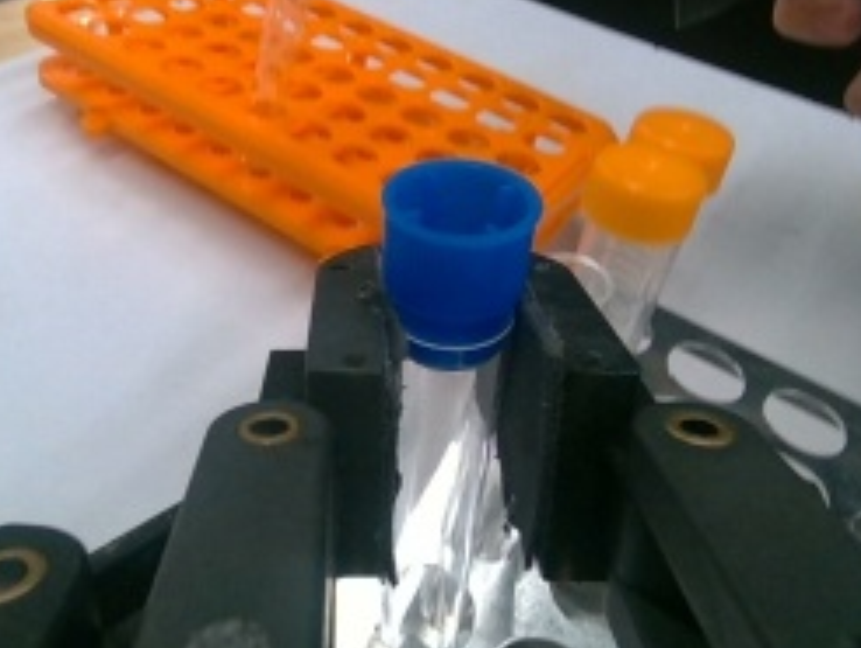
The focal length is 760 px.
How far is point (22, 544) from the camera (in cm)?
6.1
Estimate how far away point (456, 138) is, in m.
0.30
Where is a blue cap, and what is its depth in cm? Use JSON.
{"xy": [460, 204], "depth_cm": 9.1}
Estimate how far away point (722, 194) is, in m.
0.38
